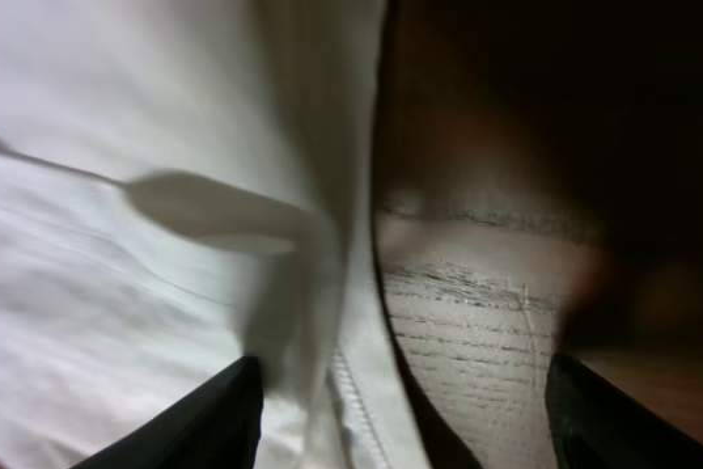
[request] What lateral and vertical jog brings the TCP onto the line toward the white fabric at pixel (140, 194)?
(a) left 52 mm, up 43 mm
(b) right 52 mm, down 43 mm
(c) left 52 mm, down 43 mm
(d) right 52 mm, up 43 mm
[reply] a
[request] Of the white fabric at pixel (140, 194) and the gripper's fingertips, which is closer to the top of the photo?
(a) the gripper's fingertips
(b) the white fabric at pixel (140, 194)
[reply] b
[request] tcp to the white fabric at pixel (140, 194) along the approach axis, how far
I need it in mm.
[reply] 8 mm
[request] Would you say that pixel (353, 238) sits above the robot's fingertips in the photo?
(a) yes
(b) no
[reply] a
